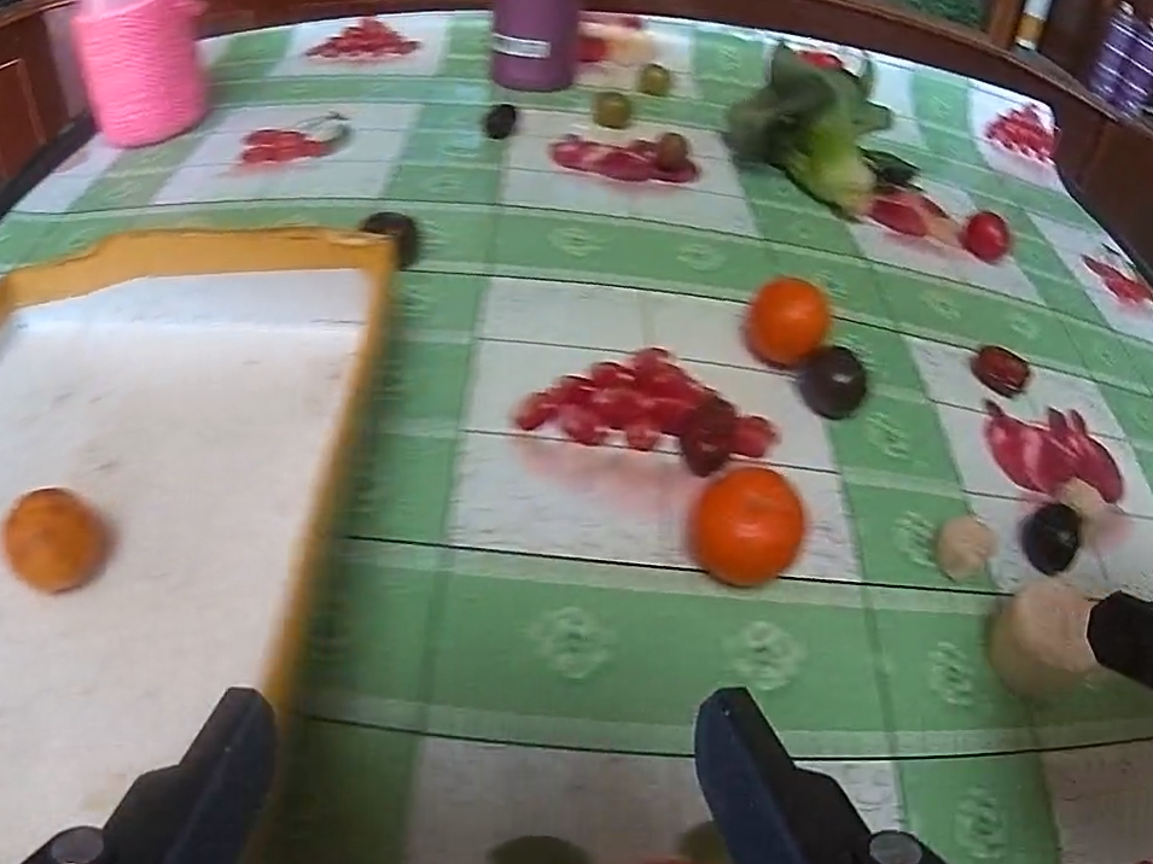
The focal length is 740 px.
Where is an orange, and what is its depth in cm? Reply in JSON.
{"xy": [745, 525], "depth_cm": 20.0}
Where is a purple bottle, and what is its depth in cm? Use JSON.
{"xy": [524, 7], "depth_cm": 40.8}
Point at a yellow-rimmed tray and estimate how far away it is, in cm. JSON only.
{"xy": [181, 378], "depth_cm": 26.4}
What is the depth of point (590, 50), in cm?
49.3
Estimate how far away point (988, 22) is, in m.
0.924
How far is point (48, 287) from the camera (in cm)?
27.1
